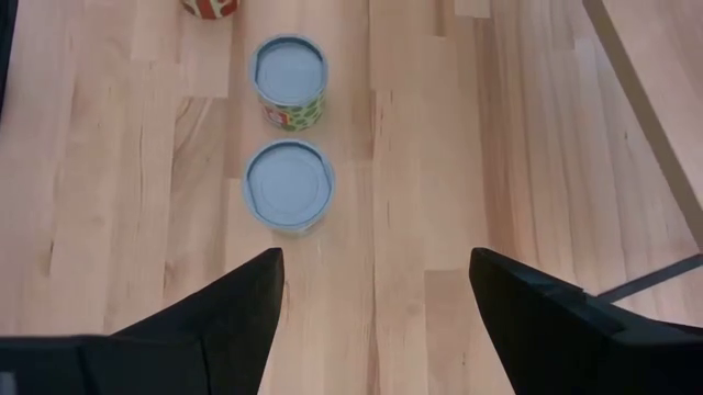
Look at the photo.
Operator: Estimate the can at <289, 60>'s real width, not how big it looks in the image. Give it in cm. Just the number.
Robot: 5.9
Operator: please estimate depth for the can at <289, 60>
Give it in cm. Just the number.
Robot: 29.6
